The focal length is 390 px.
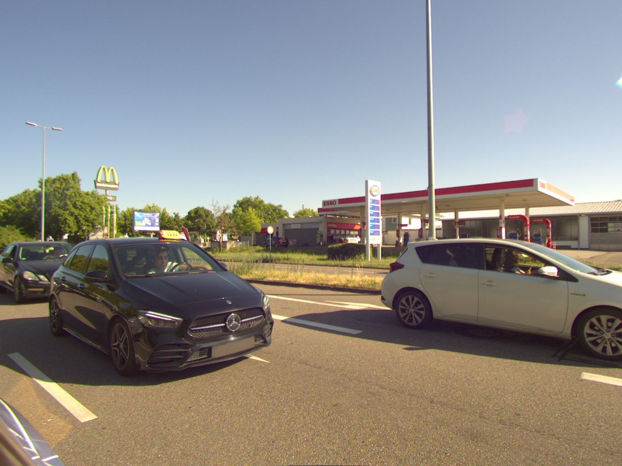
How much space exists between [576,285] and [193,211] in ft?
243

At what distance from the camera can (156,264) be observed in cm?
628

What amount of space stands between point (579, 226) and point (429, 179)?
48.5 meters

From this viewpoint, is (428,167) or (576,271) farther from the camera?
(428,167)

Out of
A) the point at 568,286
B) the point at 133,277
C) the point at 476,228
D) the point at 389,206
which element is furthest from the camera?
the point at 476,228

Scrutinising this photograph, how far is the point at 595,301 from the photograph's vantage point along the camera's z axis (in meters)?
4.53

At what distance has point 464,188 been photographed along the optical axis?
34.1 metres

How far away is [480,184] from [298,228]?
30.4 metres

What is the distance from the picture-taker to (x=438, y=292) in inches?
230

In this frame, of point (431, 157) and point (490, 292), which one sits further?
point (431, 157)

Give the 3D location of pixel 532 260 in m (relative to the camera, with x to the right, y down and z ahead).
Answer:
(3.02, 0.37, 5.18)

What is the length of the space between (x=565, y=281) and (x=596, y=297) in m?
0.37

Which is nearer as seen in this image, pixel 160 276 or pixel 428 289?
pixel 160 276

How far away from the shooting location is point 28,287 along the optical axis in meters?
9.28

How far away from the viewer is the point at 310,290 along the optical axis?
11.1 metres

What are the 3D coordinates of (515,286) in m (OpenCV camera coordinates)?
(2.77, 0.70, 5.14)

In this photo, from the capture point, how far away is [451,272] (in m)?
5.77

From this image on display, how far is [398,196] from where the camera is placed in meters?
38.7

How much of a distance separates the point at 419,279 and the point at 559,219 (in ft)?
172

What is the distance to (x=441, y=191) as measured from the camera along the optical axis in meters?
35.6

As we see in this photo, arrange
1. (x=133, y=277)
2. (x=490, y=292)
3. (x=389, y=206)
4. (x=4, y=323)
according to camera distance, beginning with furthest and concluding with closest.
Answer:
(x=389, y=206), (x=4, y=323), (x=133, y=277), (x=490, y=292)

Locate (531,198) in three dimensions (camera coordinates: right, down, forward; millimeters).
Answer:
(21215, -3223, 36477)

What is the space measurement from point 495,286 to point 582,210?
5446 centimetres
